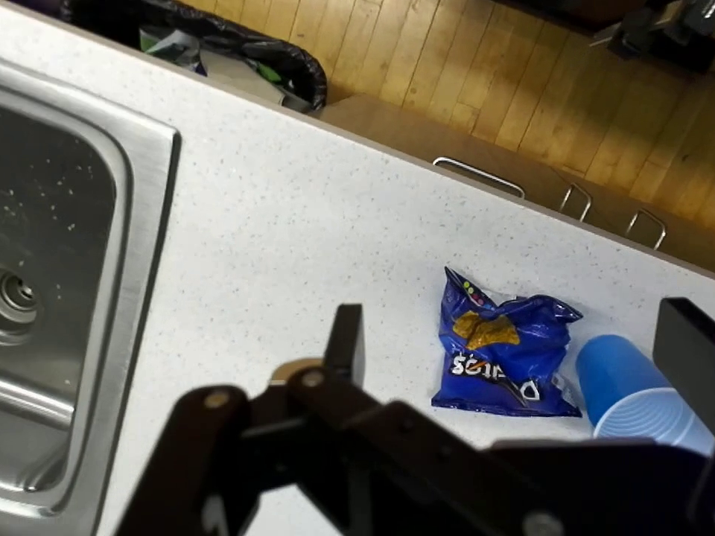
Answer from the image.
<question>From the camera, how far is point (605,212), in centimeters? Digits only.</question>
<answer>76.5</answer>
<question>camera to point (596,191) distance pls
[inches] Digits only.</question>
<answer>43.8</answer>
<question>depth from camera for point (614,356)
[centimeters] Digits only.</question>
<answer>43.9</answer>
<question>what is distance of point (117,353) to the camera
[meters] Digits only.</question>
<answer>0.553</answer>
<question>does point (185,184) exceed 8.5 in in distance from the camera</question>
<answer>yep</answer>
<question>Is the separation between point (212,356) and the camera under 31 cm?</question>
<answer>nope</answer>
